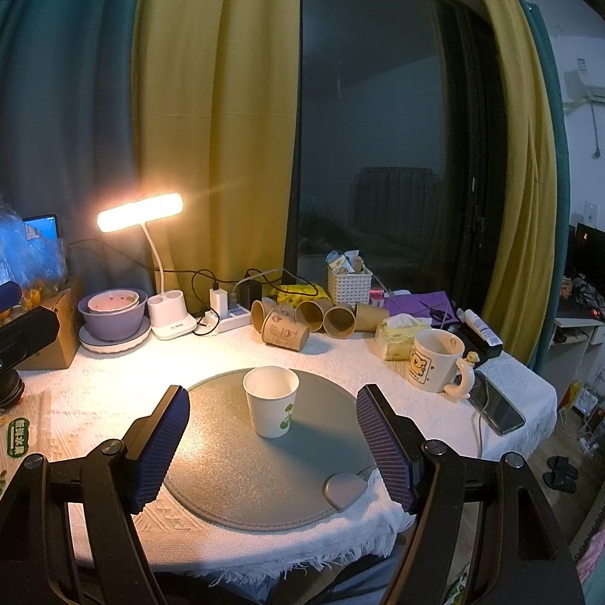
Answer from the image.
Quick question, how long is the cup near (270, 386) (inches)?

Approximately 3.9 in.

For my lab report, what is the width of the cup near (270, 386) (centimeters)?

Approximately 5.9 cm.

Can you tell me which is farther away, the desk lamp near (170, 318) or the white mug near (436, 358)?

The desk lamp.

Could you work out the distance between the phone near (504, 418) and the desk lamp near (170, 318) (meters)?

Approximately 0.716 m.

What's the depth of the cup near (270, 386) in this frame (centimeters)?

Approximately 40.1 cm.

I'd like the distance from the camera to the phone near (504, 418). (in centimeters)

Approximately 34.7 cm.

